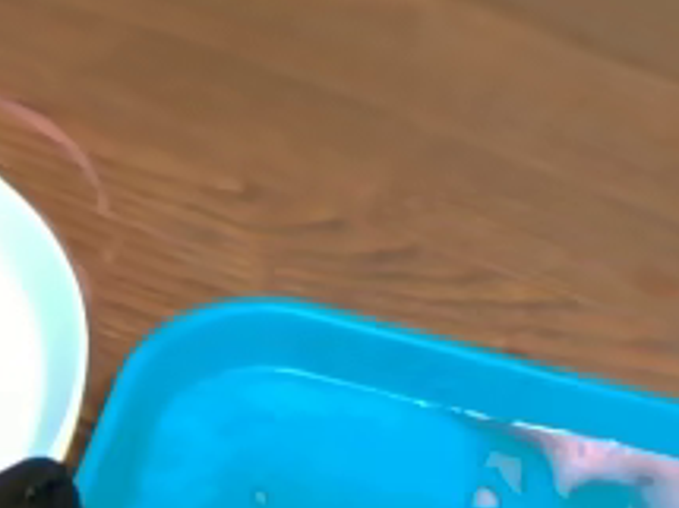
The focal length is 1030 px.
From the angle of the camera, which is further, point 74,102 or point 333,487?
point 74,102

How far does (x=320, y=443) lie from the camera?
0.315 meters

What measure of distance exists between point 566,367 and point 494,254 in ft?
0.203

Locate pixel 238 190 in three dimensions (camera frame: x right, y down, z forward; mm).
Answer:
(-35, -24, 401)

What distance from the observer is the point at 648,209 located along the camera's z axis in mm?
471

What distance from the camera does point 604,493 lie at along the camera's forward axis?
0.324 metres

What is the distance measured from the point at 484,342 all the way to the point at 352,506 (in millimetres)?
95

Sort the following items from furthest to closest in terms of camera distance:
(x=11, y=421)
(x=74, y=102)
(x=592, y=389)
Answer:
(x=74, y=102), (x=592, y=389), (x=11, y=421)

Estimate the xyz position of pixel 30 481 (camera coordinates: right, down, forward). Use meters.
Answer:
(-0.025, 0.019, 0.098)

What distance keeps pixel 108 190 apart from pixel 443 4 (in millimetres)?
268

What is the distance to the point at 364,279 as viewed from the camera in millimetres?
381

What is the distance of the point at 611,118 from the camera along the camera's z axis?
1.749ft

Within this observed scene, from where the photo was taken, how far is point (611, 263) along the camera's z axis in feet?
1.407

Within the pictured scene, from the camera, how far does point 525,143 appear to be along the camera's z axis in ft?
1.598

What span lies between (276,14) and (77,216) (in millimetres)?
187

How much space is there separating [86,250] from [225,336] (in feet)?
0.202

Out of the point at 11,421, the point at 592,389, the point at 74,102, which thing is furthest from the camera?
the point at 74,102

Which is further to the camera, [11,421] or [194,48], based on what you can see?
[194,48]

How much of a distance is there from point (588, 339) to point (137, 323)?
0.161 m

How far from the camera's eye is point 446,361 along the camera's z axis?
1.104 ft

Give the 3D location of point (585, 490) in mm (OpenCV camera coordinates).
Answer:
(78, 75, 323)

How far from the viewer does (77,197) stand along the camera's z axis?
37.5 cm
